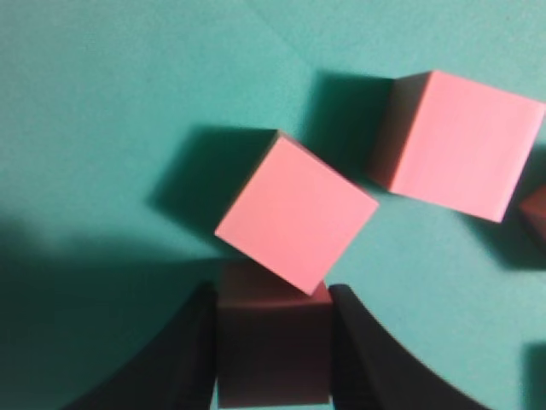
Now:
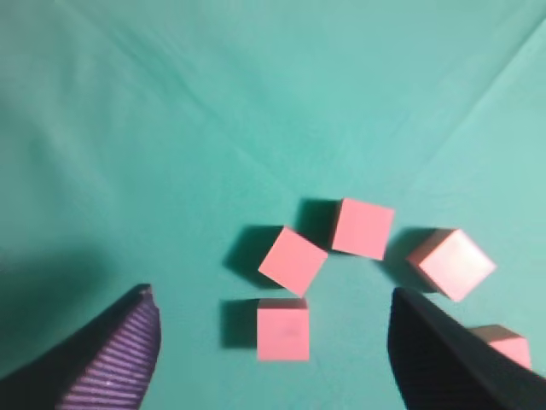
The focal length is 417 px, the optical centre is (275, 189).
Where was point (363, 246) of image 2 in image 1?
[462, 189]
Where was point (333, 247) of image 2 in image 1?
[394, 189]
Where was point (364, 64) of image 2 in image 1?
out of view
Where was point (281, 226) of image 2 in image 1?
[271, 132]
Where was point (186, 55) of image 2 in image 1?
out of view
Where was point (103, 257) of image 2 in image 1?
out of view
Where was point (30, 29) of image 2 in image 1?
out of view
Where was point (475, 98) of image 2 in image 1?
out of view
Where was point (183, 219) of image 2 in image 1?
[63, 104]
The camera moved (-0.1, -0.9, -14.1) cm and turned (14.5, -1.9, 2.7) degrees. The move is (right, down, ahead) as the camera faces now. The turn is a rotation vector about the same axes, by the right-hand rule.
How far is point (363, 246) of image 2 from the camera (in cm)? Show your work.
In image 1: (462, 189)
Lens distortion: small
Corrected for the turn = (462, 189) rotated by (-14.5, 1.9, -2.7) degrees = (487, 288)
Shift in x = 487 − 363 = 124 px
Pixels from centre = 487 − 275 = 212 px
Depth = (focal length × move right − pixels from centre × move ahead) ÷ shift = (417 × (-0.1) − 212 × (-14.1)) ÷ 124 = (-41.7 − (-2989.2)) ÷ 124 = 2947.5 ÷ 124 = 23.8 cm
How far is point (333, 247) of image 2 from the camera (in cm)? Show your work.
In image 1: (394, 189)
Lens distortion: small
Corrected for the turn = (394, 189) rotated by (-14.5, 1.9, -2.7) degrees = (416, 291)
Shift in x = 416 − 333 = 83 px
Pixels from centre = 416 − 275 = 141 px
Depth = (focal length × move right − pixels from centre × move ahead) ÷ shift = (417 × (-0.1) − 141 × (-14.1)) ÷ 83 = (-41.7 − (-1988.1)) ÷ 83 = 1946.4 ÷ 83 = 23.5 cm
